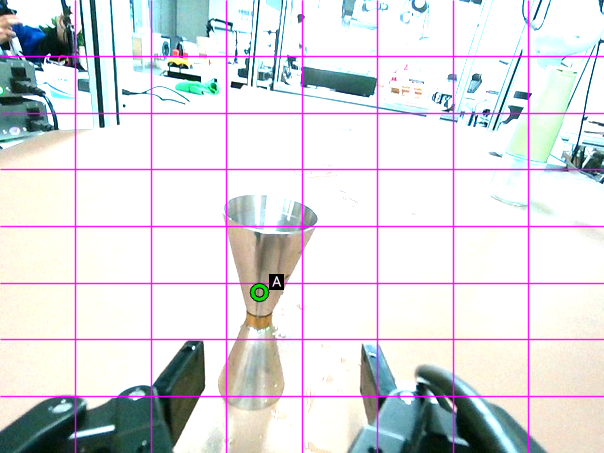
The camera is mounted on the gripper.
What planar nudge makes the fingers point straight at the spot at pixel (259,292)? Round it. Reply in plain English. 1 centimeter left and 3 centimeters up to line up with the spot at pixel (259,292).
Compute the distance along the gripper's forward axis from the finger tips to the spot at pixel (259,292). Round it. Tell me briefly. 2 centimeters forward.
